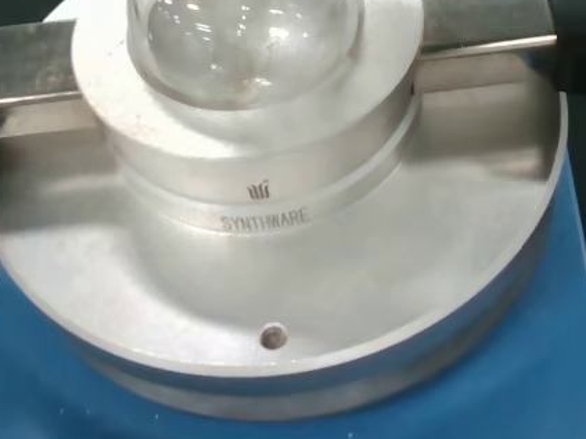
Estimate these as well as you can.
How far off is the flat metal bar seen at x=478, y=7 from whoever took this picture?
186 mm
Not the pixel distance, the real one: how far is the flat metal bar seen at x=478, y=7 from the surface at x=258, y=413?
103 mm
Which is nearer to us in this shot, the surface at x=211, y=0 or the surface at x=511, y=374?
The surface at x=211, y=0
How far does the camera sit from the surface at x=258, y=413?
191 mm
